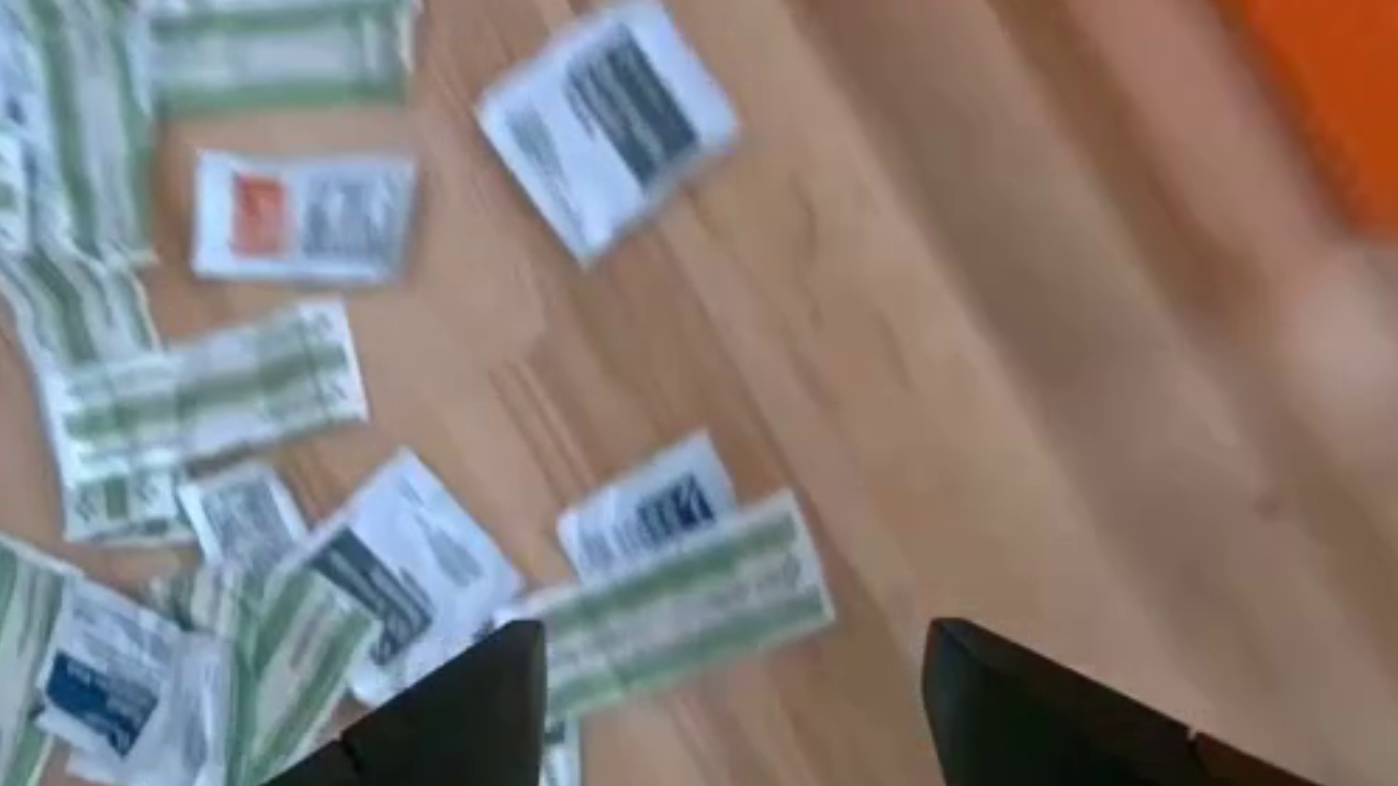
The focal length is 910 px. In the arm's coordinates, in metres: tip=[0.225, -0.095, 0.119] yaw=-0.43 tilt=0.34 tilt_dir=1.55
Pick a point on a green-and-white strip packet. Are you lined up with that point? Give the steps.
Green-and-white strip packet: at (722, 596)
Where the gripper would land: (777, 539)
Error right in the image ≈ -0.014 m
Error up in the image ≈ -0.017 m
Image right, in the arm's axes = (cos(yaw), sin(yaw)) = (cos(-0.43), sin(-0.43)) = (0.909, -0.417)
Image up, in the arm's axes = (-sin(yaw), cos(yaw)) = (0.417, 0.909)
Move = error right × image right + error up × image up = -0.014 × (0.909, -0.417) + (-0.017) × (0.417, 0.909) = (-0.020, -0.010) m
Goal = tip + move = (0.225, -0.095) + (-0.020, -0.010) = (0.205, -0.105) m
Distance to move = √((-0.020)² + (-0.010)²) = 0.022 m
Lined up (within 0.02 m)? 0.022 ≥ 0.02, so no
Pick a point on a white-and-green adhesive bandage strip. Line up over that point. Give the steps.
White-and-green adhesive bandage strip: at (256, 51)
Where the gripper would land: (777, 539)
Error right in the image ≈ -0.141 m
Error up in the image ≈ 0.133 m
Image right, in the arm's axes = (cos(yaw), sin(yaw)) = (cos(-0.43), sin(-0.43)) = (0.909, -0.417)
Image up, in the arm's axes = (-sin(yaw), cos(yaw)) = (0.417, 0.909)
Move = error right × image right + error up × image up = -0.141 × (0.909, -0.417) + 0.133 × (0.417, 0.909) = (-0.073, 0.180) m
Goal = tip + move = (0.225, -0.095) + (-0.073, 0.180) = (0.152, 0.085) m
Distance to move = √((-0.073)² + 0.180²) = 0.194 m
Lined up to begin with (within 0.02 m)? 0.194 ≥ 0.02, so no
